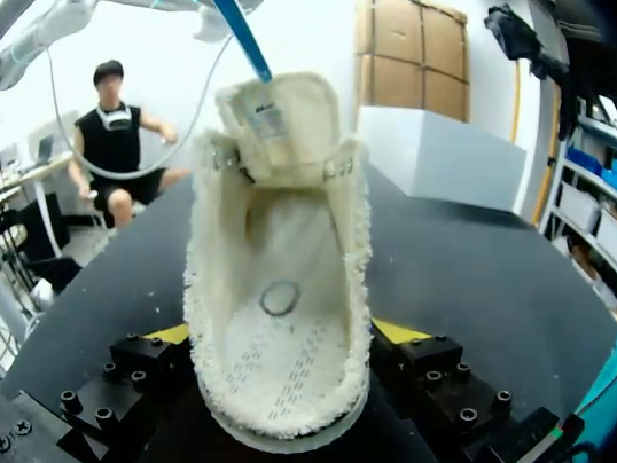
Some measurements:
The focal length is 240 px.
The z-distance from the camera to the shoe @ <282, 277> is 15 cm.
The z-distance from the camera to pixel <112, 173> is 94 cm.
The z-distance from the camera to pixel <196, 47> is 112 cm.
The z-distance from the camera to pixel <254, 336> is 11 cm.
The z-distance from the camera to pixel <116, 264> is 16 cm.
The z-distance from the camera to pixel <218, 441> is 7 cm.
